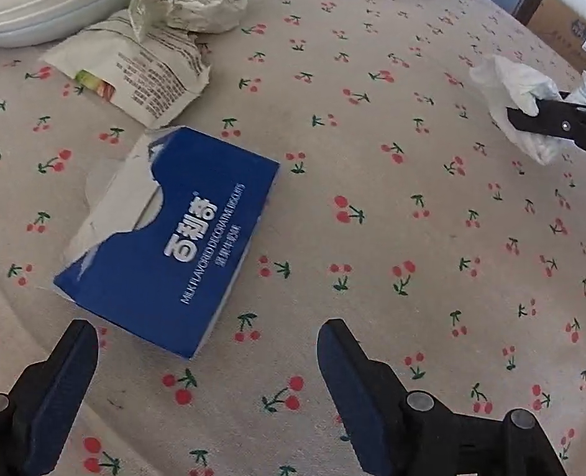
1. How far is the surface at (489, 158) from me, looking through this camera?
216 mm
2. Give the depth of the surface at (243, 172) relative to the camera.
150 mm
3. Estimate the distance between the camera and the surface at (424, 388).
153 mm
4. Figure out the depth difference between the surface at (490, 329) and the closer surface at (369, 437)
98 mm
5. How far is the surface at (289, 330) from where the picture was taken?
151 mm
